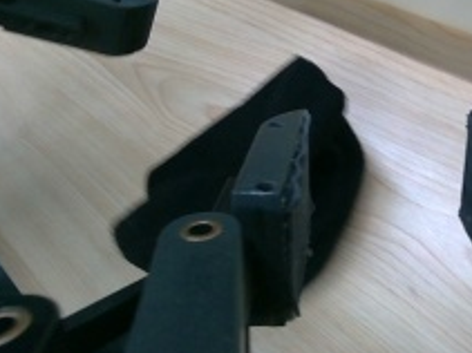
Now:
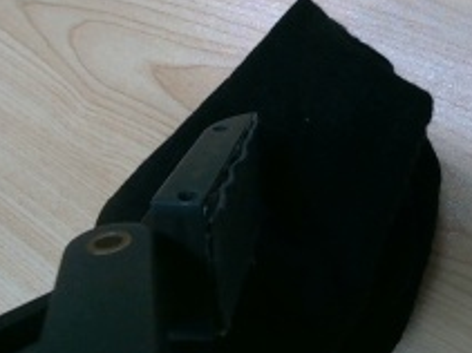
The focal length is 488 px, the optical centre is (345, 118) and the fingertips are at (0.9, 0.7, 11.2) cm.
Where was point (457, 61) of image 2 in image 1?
[392, 113]
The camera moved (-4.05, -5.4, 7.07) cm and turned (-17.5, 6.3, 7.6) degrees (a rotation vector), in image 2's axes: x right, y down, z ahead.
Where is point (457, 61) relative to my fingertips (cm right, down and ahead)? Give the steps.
Match in image 1: (392, 113)
Lens distortion: small
Corrected for the turn = (392, 113) rotated by (17.5, -6.3, -7.6) degrees = (328, -44)
Disparity in x = 328 − 457 = -129 px
Pixels from centre = 328 − 345 = -17 px
Depth = (focal length × move right − pixels from centre × move ahead) ÷ disparity = (488 × (-4.05) − (-17) × 7.07) ÷ (-129) = (-1976.4 − (-120.19)) ÷ (-129) = -1856.21 ÷ (-129) = 14.4 cm
Right of the camera = (x − centre x) × depth ÷ focal length = (457 − 345) × 14.4 ÷ 488 = 3.3 cm
Down from the camera = (y − centre y) × depth ÷ focal length = (61 − 118) × 14.4 ÷ 488 = -1.7 cm
From the fingertips = (right, down, depth) − fingertips = (3.3, -1.7, 14.4) − (0.9, 0.7, 11.2) = (2.4, -2.4, 3.2) cm
Between the fingers? no
